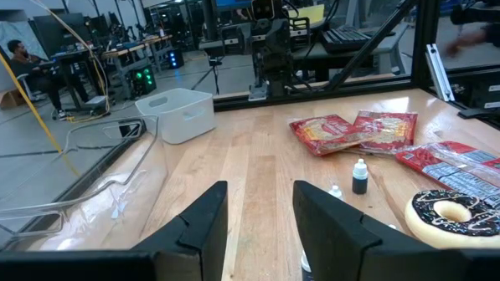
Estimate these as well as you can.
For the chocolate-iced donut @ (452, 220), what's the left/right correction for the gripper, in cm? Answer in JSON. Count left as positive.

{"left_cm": -21.2}

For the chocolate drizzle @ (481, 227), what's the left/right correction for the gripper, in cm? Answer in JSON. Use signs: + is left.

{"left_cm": -22.5}

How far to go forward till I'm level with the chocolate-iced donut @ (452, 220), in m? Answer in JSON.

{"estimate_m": 0.134}

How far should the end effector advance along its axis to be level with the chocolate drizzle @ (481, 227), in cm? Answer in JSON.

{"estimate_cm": 11.7}

